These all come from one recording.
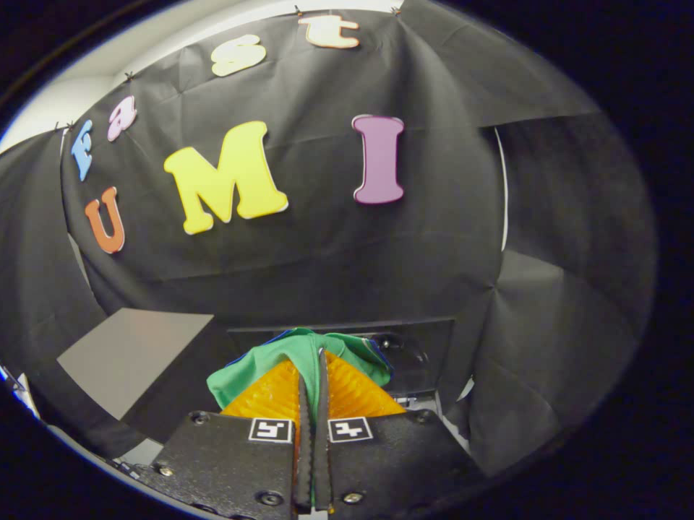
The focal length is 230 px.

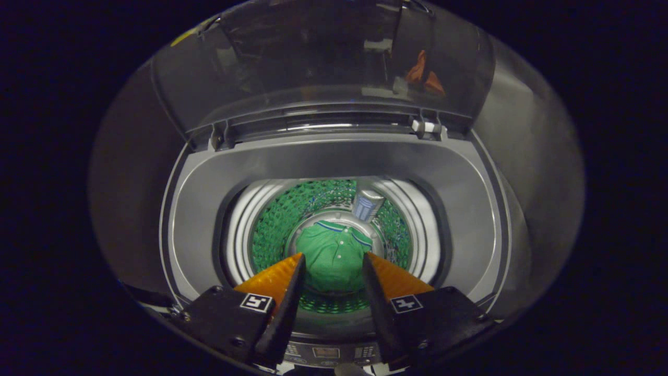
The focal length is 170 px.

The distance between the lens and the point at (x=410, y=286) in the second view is 8.5cm.
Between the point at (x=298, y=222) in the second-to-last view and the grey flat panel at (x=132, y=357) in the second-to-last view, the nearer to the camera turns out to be the grey flat panel at (x=132, y=357) in the second-to-last view.
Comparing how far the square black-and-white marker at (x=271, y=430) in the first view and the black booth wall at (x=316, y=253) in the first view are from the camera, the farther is the black booth wall.
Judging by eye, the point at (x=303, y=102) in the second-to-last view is 48.3cm from the camera.
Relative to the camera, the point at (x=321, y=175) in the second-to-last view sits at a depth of 58.1cm.
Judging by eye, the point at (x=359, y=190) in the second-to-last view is 60.5cm from the camera.
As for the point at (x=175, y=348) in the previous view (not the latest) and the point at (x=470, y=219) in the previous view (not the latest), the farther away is the point at (x=470, y=219) in the previous view (not the latest).
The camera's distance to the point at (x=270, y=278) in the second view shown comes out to 9.9cm.
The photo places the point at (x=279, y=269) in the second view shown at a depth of 11.6cm.
